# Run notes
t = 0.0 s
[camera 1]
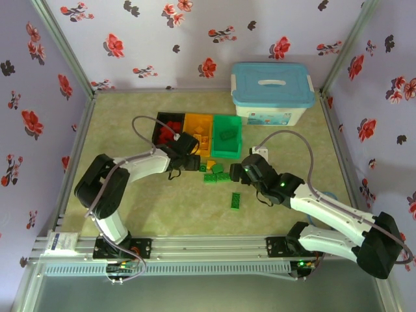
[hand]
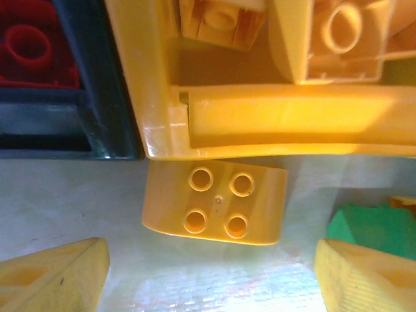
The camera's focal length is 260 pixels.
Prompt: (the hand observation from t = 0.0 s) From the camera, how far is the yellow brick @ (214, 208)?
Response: 3.9 in

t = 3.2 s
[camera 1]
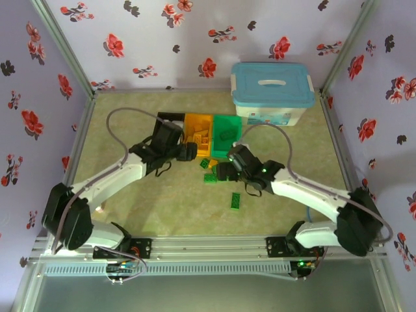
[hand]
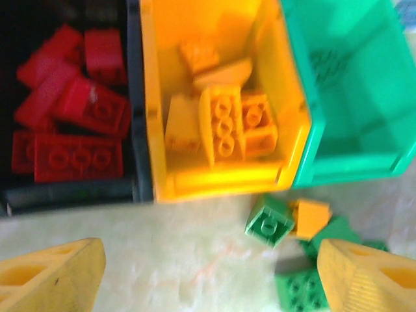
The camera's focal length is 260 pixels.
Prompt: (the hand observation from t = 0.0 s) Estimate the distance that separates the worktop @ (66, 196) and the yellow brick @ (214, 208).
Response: 2.8 in

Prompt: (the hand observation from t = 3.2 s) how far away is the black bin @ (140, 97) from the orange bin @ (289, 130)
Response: 4.7 in

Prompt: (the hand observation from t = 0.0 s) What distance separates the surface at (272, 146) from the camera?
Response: 3.4 in

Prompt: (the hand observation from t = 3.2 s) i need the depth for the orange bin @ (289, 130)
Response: 8.2 in

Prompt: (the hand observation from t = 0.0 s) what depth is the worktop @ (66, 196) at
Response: 4.6 in

